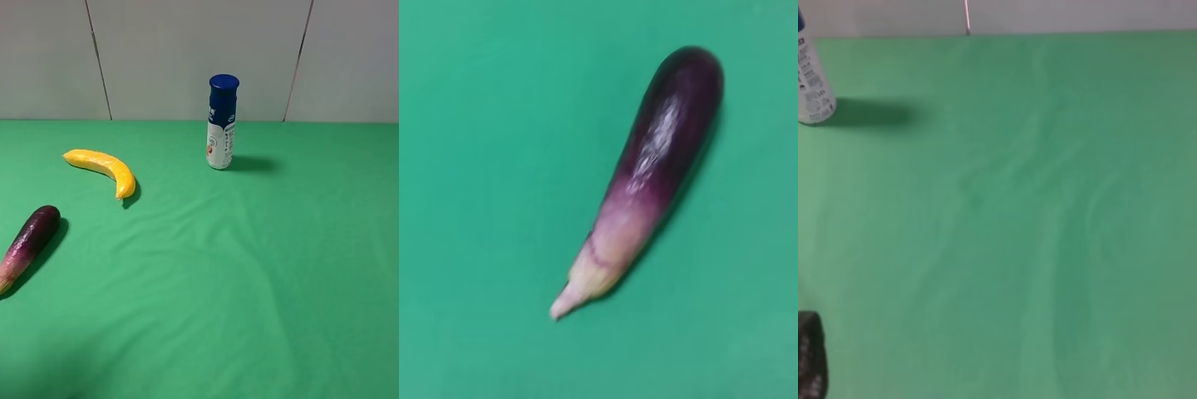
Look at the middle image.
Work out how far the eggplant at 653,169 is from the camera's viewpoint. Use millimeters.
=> approx. 341 millimeters
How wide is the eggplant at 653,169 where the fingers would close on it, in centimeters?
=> approx. 3.4 centimeters
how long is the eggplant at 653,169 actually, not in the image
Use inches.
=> approx. 5.8 inches
